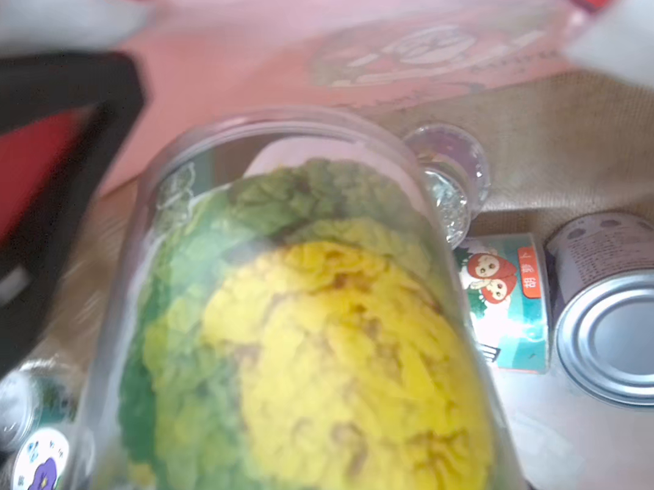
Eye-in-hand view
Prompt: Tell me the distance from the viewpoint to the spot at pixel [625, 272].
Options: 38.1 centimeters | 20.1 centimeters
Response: 20.1 centimeters

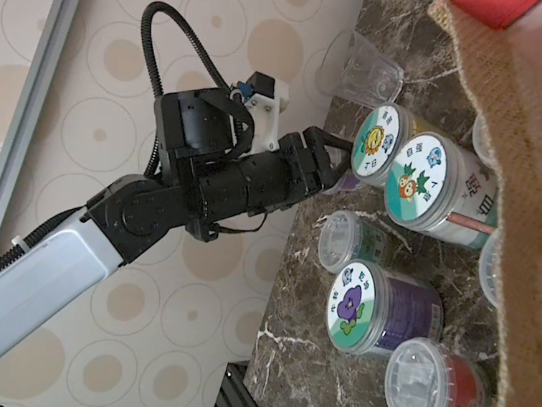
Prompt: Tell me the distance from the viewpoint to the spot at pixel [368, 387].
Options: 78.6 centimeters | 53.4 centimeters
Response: 53.4 centimeters

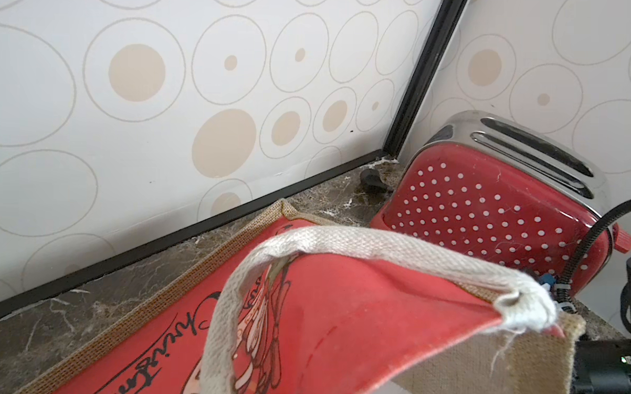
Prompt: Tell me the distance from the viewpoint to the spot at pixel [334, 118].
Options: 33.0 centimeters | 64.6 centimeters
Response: 64.6 centimeters

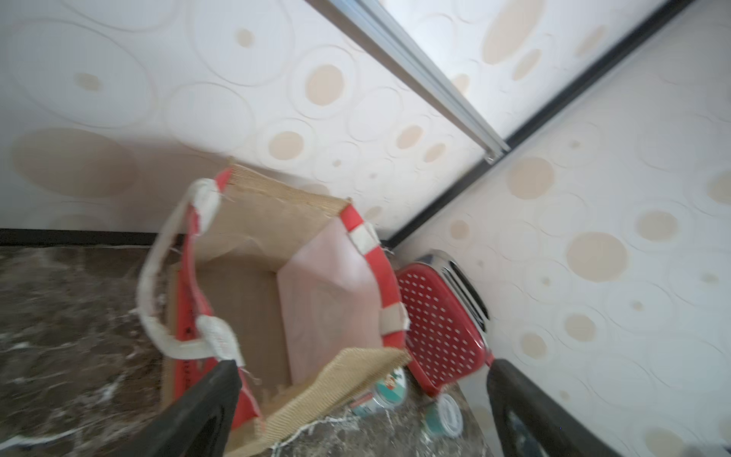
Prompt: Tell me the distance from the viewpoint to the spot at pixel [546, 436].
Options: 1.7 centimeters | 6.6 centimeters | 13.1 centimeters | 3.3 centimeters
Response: 6.6 centimeters

